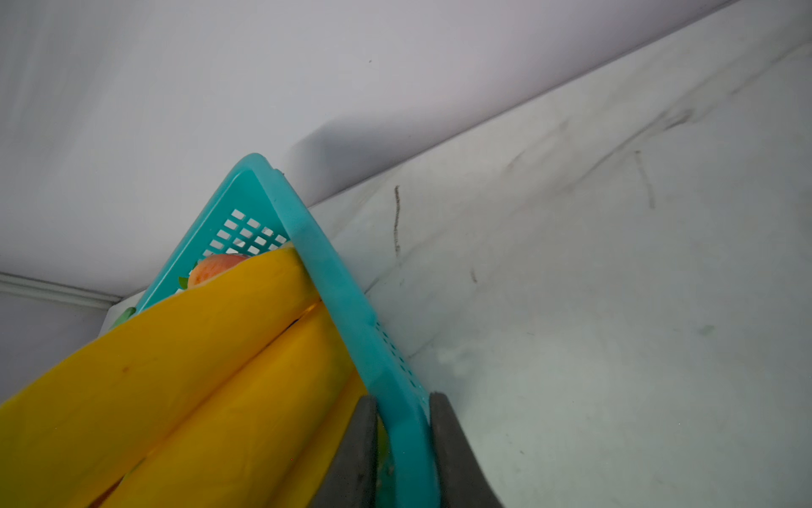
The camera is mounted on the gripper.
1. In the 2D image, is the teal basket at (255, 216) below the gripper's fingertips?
No
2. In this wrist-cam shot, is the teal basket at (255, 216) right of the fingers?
No
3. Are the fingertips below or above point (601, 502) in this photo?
Above
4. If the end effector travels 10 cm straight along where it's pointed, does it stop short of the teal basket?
Yes
